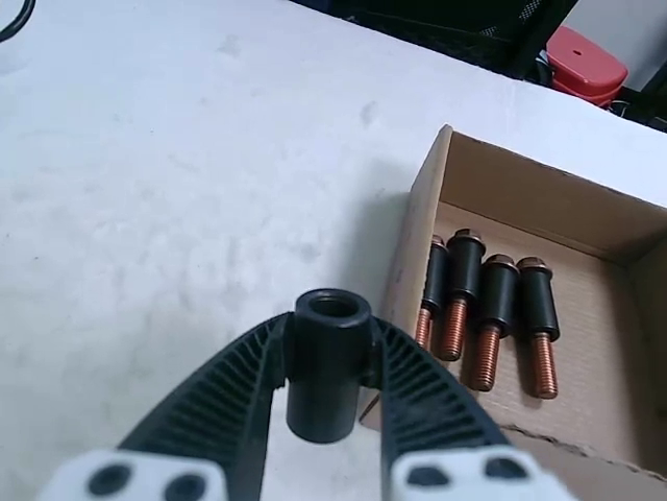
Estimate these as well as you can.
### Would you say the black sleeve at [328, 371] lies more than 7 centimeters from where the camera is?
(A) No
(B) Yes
B

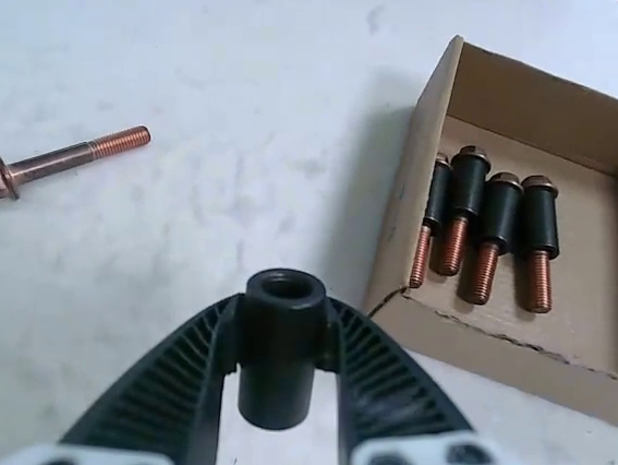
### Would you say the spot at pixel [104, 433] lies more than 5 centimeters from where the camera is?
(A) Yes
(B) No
A

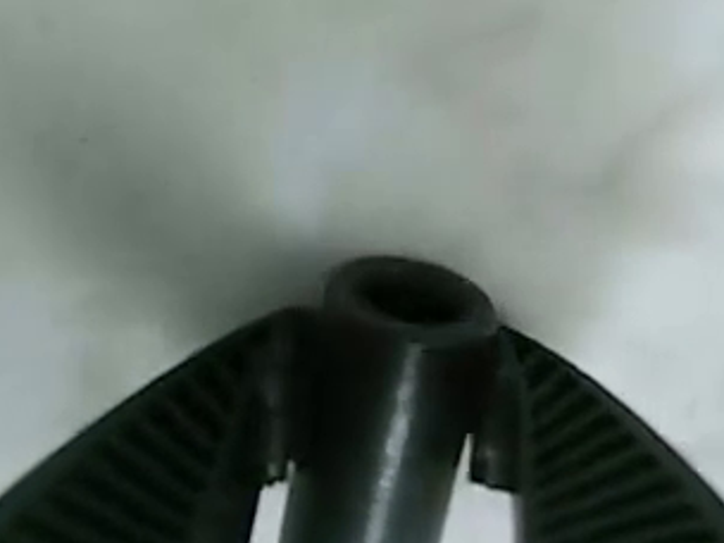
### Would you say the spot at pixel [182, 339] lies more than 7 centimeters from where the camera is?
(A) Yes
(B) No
A

